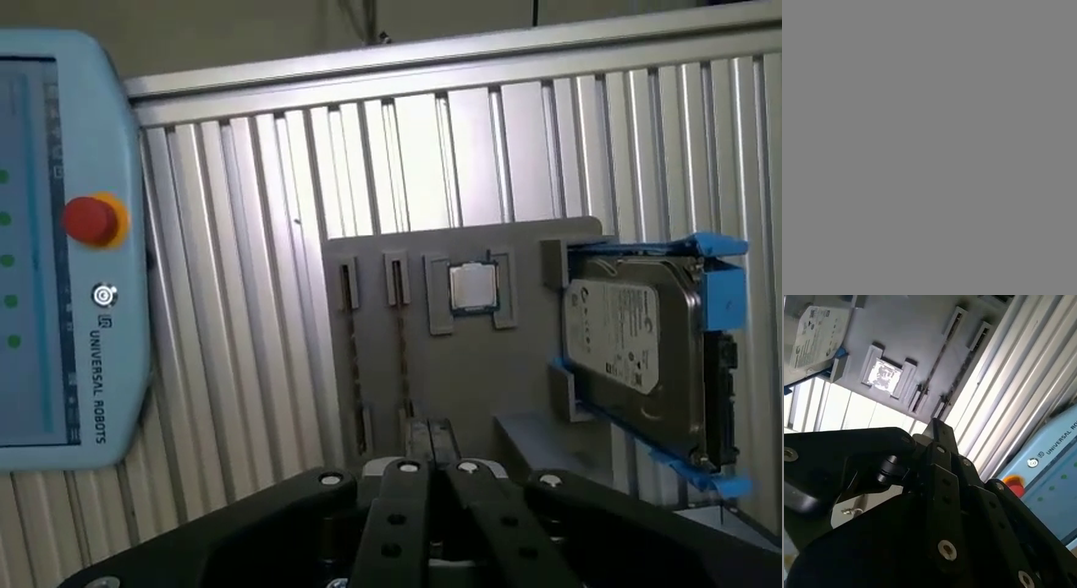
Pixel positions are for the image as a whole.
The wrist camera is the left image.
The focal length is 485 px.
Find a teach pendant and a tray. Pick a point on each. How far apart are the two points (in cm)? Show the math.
Teach pendant: pixel (55, 243), depth ≈ 32.2 cm
Tray: pixel (489, 379), depth ≈ 36.3 cm
Difference across the image ≈ 31.5 cm
Depth difference = 36.3 - 32.2 = 4.1 cm
Total distance = √(difference across the image² + depth difference²) = √(31.5² + 4.1²) = 31.8 cm
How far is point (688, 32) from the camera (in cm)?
35.1
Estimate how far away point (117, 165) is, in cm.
31.6
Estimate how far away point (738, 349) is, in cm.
37.5
